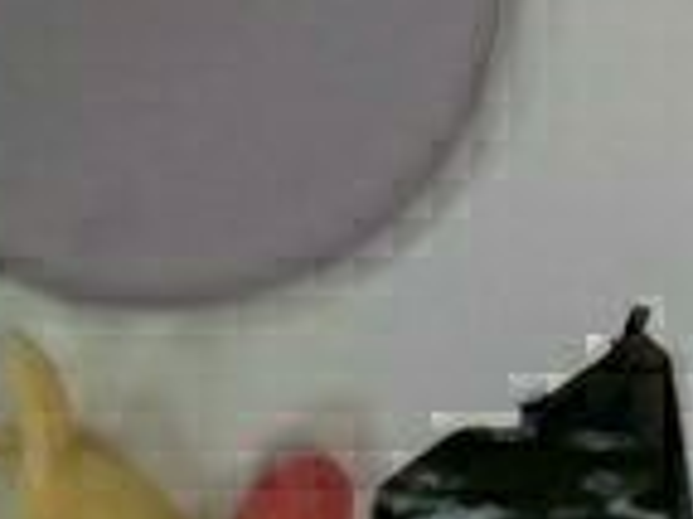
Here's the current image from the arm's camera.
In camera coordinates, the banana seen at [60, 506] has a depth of 551 millimeters.
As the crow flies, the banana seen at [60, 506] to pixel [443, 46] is 207 millimeters.
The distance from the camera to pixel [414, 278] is 543 millimeters.
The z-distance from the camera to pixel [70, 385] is 568 millimeters.
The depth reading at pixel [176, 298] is 545 millimeters.
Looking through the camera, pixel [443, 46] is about 533 millimeters away.
